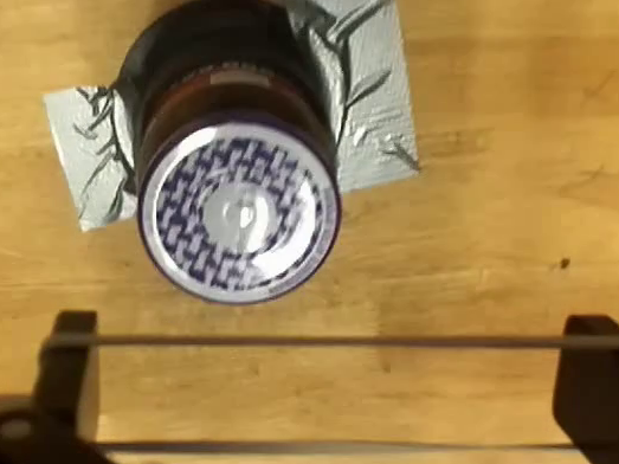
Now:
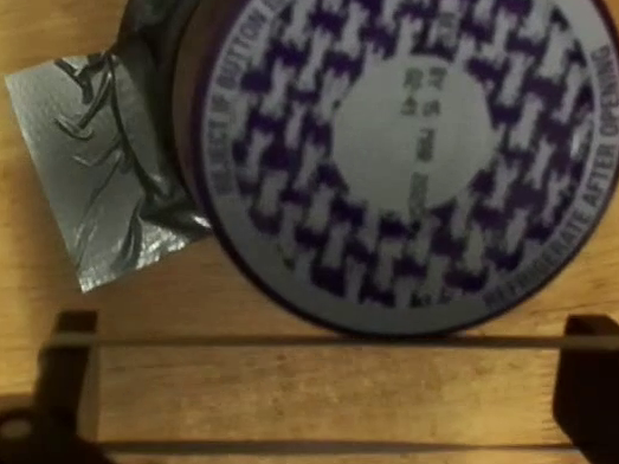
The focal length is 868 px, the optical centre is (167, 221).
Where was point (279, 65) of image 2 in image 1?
[181, 180]
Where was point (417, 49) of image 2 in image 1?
[244, 179]
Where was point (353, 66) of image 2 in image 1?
[214, 183]
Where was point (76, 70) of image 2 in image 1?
[89, 95]
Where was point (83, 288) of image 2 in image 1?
[83, 229]
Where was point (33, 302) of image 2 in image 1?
[51, 234]
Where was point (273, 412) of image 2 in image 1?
[198, 318]
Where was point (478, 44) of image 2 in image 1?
[272, 179]
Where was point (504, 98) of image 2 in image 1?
[283, 204]
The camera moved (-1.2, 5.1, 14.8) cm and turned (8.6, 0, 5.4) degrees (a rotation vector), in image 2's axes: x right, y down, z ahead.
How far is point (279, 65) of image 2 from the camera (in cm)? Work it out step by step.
Same point in image 1: (181, 180)
Lens distortion: small
Without the rotation = (181, 180) rotated by (-8.6, 0, -5.4) degrees = (183, 309)
Disparity in y = 309 - 65 = 244 px
Pixels from centre = 309 - 221 = 88 px
Depth = (focal length * move down - pixels from centre * move ahead) / disparity = (868 * 5.1 - 88 * 14.8) / 244 = (4426.8 - 1302.4) / 244 = 3124.4 / 244 = 12.8 cm
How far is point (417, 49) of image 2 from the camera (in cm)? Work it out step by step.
Same point in image 1: (244, 179)
Lens distortion: small
Without the rotation = (244, 179) rotated by (-8.6, 0, -5.4) degrees = (246, 302)
Disparity in y = 302 - 49 = 253 px
Pixels from centre = 302 - 221 = 81 px
Depth = (focal length * move down - pixels from centre * move ahead) / disparity = (868 * 5.1 - 81 * 14.8) / 253 = (4426.8 - 1198.8) / 253 = 3228 / 253 = 12.8 cm
